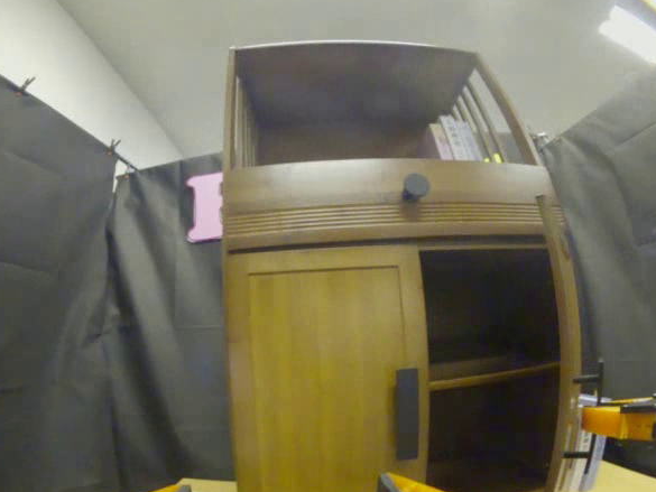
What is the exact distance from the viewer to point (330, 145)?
117.2 cm

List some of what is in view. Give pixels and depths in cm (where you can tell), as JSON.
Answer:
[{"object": "wooden shoe cabinet", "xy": [387, 202], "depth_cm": 64.8}, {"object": "shelf", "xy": [493, 372]}, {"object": "black handle", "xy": [408, 415], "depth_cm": 52.7}]

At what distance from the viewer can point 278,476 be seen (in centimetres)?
50.8

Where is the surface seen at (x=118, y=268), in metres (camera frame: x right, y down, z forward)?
(-0.941, 0.087, 1.423)

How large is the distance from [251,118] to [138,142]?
2.141 metres

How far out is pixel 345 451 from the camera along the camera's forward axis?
532 mm

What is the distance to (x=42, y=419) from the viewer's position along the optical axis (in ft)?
2.544

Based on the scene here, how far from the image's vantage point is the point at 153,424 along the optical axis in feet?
3.954

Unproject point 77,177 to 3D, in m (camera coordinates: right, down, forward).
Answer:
(-1.098, -0.407, 1.319)

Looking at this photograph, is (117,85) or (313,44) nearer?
(313,44)

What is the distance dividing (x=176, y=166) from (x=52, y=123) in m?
0.697

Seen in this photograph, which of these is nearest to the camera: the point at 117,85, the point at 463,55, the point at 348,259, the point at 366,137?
the point at 348,259

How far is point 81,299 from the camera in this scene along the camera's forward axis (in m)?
1.193

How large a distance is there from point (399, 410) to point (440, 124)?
35.74 inches

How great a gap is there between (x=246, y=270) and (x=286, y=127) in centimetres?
77.1

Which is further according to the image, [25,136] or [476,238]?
[25,136]

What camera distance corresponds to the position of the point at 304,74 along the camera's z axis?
0.965 meters

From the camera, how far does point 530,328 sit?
73.6cm
